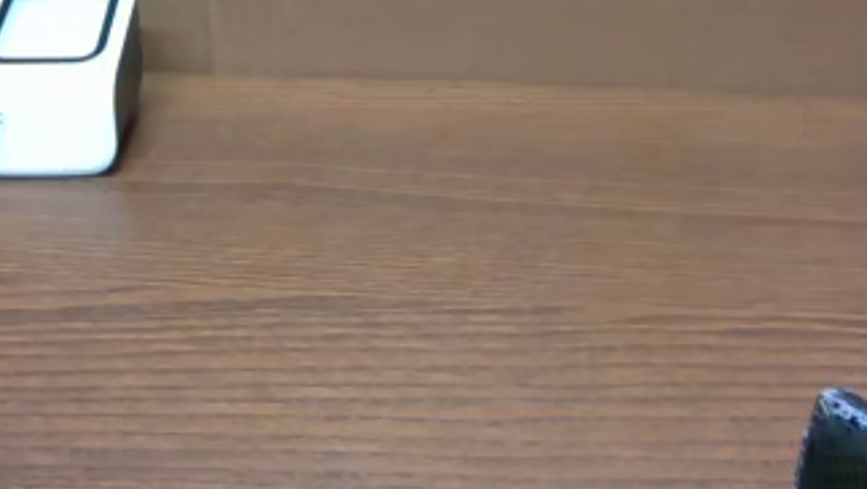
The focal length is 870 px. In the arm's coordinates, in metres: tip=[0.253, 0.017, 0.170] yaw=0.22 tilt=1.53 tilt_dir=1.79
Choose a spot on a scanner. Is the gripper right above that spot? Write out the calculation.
Scanner: pixel (49, 76)
Where the gripper would land: below the image
Error right in the image ≈ -0.184 m
Error up in the image ≈ 0.376 m
Image right, in the arm's axes = (cos(yaw), sin(yaw)) = (cos(0.22), sin(0.22)) = (0.976, 0.218)
Image up, in the arm's axes = (-sin(yaw), cos(yaw)) = (-0.218, 0.976)
Move = error right × image right + error up × image up = -0.184 × (0.976, 0.218) + 0.376 × (-0.218, 0.976) = (-0.262, 0.327) m
Goal = tip + move = (0.253, 0.017) + (-0.262, 0.327) = (-0.009, 0.344) m
Distance to move = √((-0.262)² + 0.327²) = 0.419 m
Lined up (within 0.02 m)? 0.419 ≥ 0.02, so no
